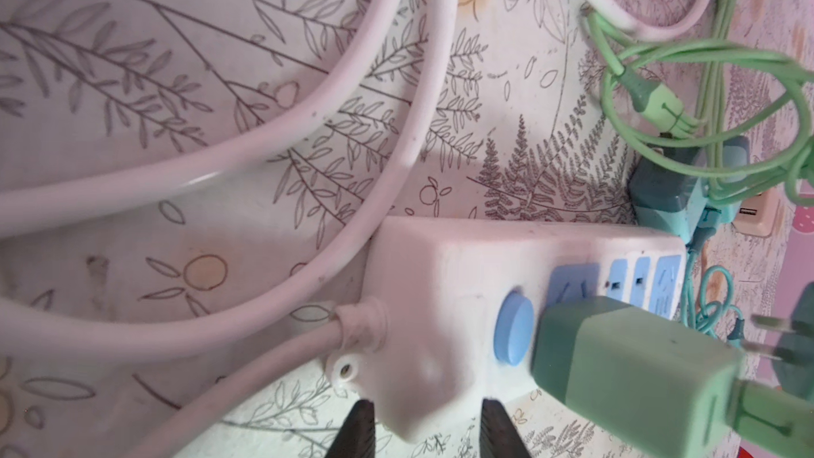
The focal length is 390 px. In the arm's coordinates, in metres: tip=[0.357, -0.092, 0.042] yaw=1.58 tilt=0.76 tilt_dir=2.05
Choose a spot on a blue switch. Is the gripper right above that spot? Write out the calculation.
Blue switch: at (512, 328)
Going straight down, the gripper lands at: (432, 413)
Error right in the picture: about 0.025 m
Error up in the picture: about 0.014 m
Picture right, in the arm's axes = (cos(yaw), sin(yaw)) = (cos(1.58), sin(1.58)) = (-0.009, 1.000)
Picture up, in the arm's axes = (-sin(yaw), cos(yaw)) = (-1.000, -0.009)
Move = error right * picture right + error up * picture up = 0.025 * (-0.009, 1.000) + 0.014 * (-1.000, -0.009) = (-0.014, 0.025) m
Target = tip + move = (0.357, -0.092) + (-0.014, 0.025) = (0.343, -0.067) m
Distance to move = sqrt((-0.014)^2 + 0.025^2) = 0.029 m
Lined up (within 0.02 m)? 0.029 >= 0.02, so no
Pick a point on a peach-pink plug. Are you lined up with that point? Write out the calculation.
Peach-pink plug: at (757, 214)
Going straight down, the gripper lands at: (432, 413)
Error right in the picture: about 0.379 m
Error up in the picture: about -0.004 m
Picture right, in the arm's axes = (cos(yaw), sin(yaw)) = (cos(1.58), sin(1.58)) = (-0.009, 1.000)
Picture up, in the arm's axes = (-sin(yaw), cos(yaw)) = (-1.000, -0.009)
Move = error right * picture right + error up * picture up = 0.379 * (-0.009, 1.000) + (-0.004) * (-1.000, -0.009) = (0.001, 0.379) m
Target = tip + move = (0.357, -0.092) + (0.001, 0.379) = (0.358, 0.287) m
Distance to move = sqrt(0.001^2 + 0.379^2) = 0.379 m
Lined up (within 0.02 m)? 0.379 >= 0.02, so no
